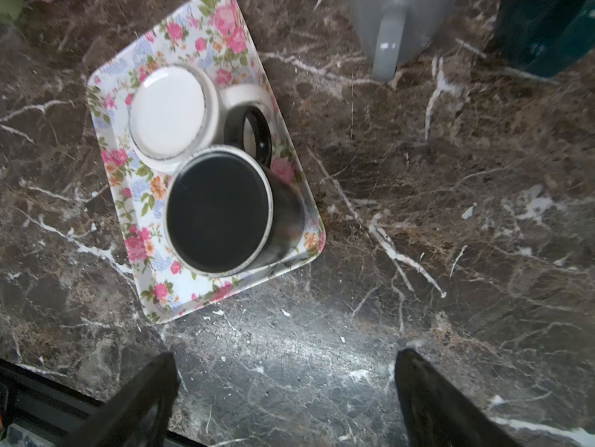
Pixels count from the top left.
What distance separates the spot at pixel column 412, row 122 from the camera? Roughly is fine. Approx. 227 mm
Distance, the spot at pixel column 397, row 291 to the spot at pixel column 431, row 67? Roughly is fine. Approx. 188 mm
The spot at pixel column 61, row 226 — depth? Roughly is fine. Approx. 319 mm
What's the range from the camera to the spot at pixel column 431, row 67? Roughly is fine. Approx. 226 mm
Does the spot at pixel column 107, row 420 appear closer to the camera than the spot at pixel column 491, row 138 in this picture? Yes
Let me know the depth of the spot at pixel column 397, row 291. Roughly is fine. Approx. 223 mm
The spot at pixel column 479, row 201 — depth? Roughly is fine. Approx. 212 mm
